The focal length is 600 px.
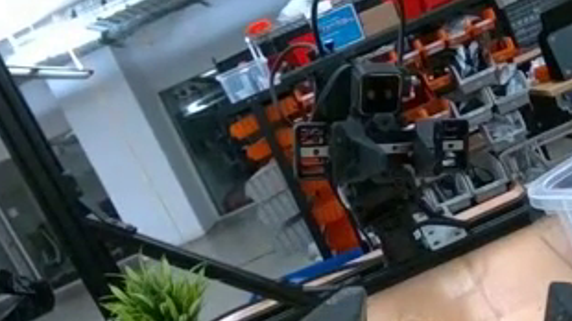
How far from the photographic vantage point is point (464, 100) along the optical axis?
2.281 m

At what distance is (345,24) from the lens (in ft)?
7.714

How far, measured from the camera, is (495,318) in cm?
53.2

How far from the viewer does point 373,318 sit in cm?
67.7

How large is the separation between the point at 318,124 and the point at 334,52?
182.1cm

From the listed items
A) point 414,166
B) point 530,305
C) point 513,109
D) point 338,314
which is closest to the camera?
point 338,314

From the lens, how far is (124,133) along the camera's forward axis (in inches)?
204.82

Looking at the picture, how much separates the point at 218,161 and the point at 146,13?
4.261 feet

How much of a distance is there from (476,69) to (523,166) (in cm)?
43.8

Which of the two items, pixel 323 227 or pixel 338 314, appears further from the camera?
pixel 323 227

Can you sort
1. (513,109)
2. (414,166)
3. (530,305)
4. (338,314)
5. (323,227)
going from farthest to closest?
(323,227)
(513,109)
(414,166)
(530,305)
(338,314)

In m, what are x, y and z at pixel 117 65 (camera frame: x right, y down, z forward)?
(-1.327, -0.757, 5.206)

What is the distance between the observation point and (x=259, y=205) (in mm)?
3060

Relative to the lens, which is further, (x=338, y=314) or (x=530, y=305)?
(x=530, y=305)

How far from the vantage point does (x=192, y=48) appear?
16.877 feet

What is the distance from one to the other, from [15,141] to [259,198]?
90.16 inches

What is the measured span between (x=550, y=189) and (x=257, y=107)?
2.537 metres

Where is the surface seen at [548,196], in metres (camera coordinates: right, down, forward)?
(0.154, 0.020, 0.329)

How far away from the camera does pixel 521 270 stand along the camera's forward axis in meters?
0.603

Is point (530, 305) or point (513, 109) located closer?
point (530, 305)

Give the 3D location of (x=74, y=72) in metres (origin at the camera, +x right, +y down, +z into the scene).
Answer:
(-1.656, -0.691, 5.218)

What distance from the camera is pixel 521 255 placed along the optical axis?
2.101 feet

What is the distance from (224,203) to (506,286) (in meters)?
4.655
